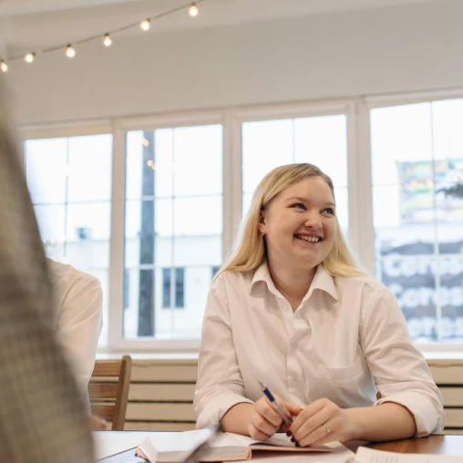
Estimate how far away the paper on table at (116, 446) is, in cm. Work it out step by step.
Edge pixels: (93, 439), (146, 433)
True size ≈ 12.3 cm
Size in pixels = √((146 - 93)² + (439 - 433)²) = 53 px
Focal length ≈ 610 px
Distance = focal length · true size / size in pixels = 610 · 12.3 / 53 = 141.6 cm
